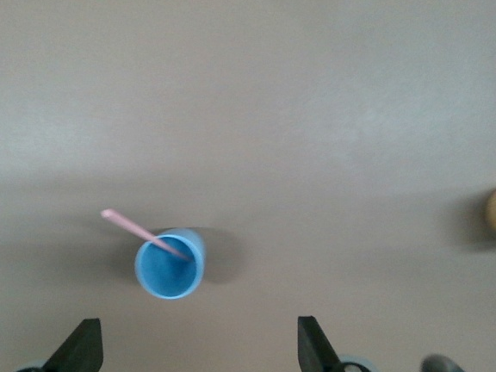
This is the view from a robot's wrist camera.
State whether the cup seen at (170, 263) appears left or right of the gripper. Left.
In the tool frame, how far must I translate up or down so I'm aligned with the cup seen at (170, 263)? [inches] 2.9 in down.
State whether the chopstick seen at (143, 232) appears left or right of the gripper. Left.
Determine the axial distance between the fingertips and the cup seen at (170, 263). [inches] About 12.9 in.
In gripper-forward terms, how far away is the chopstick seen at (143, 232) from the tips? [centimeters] About 21.9 cm.
